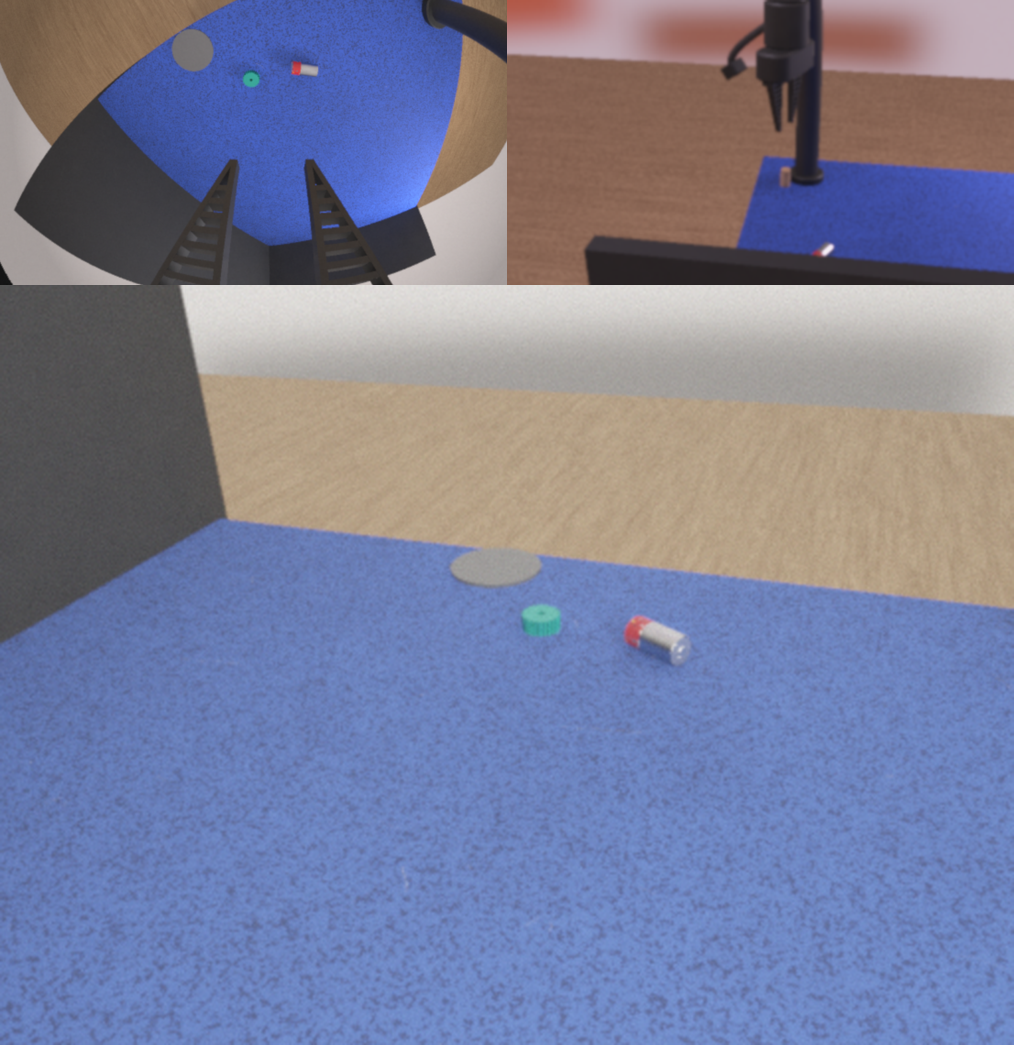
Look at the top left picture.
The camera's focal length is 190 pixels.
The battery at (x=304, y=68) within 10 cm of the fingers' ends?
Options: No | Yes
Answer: No
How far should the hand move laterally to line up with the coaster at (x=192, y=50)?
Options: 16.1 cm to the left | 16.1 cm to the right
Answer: 16.1 cm to the left
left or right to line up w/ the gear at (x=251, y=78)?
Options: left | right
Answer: left
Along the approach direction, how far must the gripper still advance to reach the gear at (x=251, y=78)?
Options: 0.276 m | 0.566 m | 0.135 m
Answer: 0.276 m
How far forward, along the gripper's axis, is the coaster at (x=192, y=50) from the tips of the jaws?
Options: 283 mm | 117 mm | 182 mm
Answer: 283 mm
